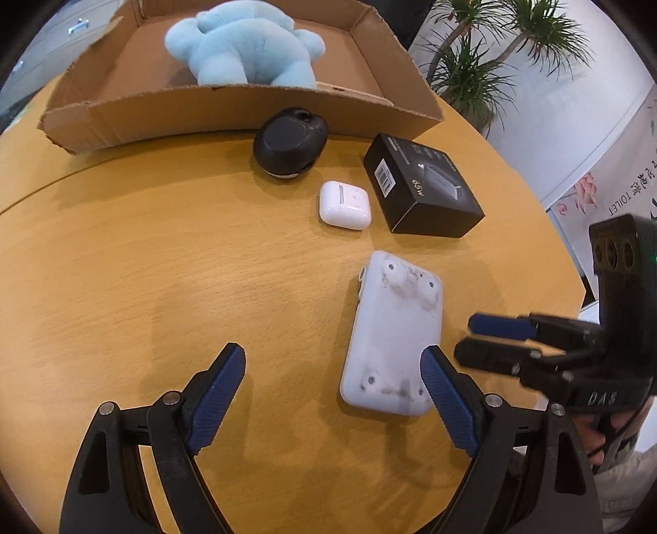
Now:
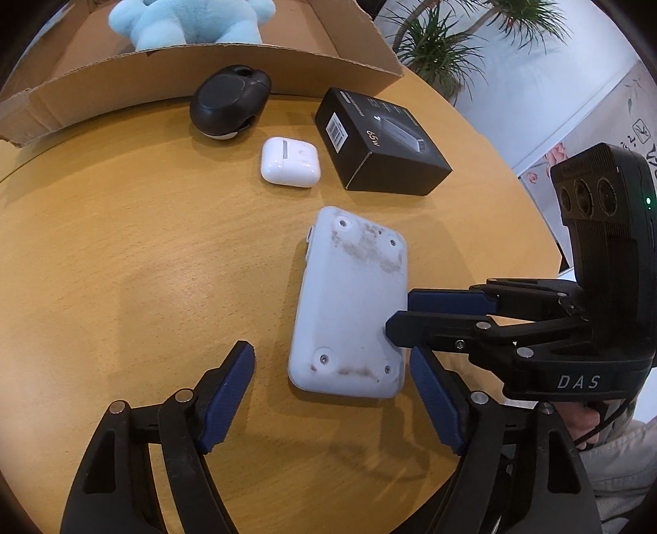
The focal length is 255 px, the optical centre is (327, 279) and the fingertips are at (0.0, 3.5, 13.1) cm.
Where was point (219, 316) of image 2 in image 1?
[282, 338]
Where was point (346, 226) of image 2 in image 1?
[393, 270]
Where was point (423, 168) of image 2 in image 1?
[460, 214]
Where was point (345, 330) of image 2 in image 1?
[390, 356]
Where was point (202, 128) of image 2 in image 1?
[265, 167]
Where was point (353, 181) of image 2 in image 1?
[399, 225]
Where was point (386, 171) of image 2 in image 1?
[427, 217]
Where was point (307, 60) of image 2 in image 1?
[359, 107]
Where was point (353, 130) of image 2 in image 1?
[400, 178]
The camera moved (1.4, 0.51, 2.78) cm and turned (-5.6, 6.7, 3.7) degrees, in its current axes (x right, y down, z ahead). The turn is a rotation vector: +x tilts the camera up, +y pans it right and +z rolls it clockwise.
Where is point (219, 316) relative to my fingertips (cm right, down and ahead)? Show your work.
Match in image 1: (282, 338)
Lens distortion: too large to triangulate
Depth by eye ≈ 13.3 cm
Right of the camera ≈ -6.1 cm
Down from the camera ≈ 2.1 cm
From the fingertips = (right, down, depth) − fingertips = (-6.1, 2.1, 13.3) − (0.0, 3.5, 13.1) = (-6.1, -1.4, 0.2) cm
Between the fingers? no
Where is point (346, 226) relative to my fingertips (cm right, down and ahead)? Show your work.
Match in image 1: (393, 270)
Lens distortion: too large to triangulate
Depth by eye ≈ 14.6 cm
Right of the camera = (x − centre x) × depth ÷ focal length = (346 − 327) × 14.6 ÷ 255 = 1.1 cm
Down from the camera = (y − centre y) × depth ÷ focal length = (226 − 279) × 14.6 ÷ 255 = -3.0 cm
From the fingertips = (right, down, depth) − fingertips = (1.1, -3.0, 14.6) − (0.0, 3.5, 13.1) = (1.1, -6.5, 1.5) cm
Between the fingers? no
